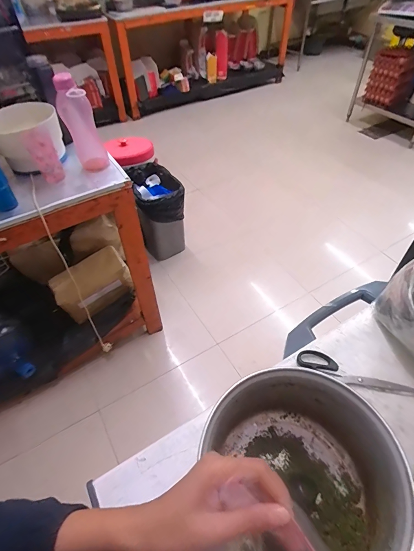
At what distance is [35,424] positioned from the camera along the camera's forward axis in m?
1.255

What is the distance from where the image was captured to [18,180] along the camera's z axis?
1.030 meters

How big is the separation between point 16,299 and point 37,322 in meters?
0.130

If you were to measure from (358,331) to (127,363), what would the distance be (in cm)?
110.9

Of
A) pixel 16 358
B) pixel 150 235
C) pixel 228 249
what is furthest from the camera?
pixel 228 249

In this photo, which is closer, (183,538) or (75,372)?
(183,538)

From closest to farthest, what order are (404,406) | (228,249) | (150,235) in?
(404,406)
(150,235)
(228,249)

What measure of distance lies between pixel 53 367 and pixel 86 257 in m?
0.498

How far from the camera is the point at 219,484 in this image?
0.249 metres

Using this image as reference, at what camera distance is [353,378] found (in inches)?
21.60

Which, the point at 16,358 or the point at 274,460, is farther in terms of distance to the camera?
the point at 16,358

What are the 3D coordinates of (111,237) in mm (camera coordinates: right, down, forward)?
(-457, -183, 1518)

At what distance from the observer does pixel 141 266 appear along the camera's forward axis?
4.020 ft

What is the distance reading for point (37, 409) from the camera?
1.284m

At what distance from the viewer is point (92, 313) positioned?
1.436 metres

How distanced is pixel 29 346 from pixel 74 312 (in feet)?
0.709

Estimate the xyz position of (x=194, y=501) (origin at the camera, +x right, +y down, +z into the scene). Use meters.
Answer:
(-0.010, 0.177, 0.246)

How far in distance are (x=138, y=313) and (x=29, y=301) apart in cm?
46.8

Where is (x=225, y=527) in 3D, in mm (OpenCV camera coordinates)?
(14, 188, 236)

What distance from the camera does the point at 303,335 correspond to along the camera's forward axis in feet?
2.052

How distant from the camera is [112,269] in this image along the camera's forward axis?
142.7 centimetres

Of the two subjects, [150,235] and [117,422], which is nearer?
[117,422]

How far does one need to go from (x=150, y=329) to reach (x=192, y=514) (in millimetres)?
1314
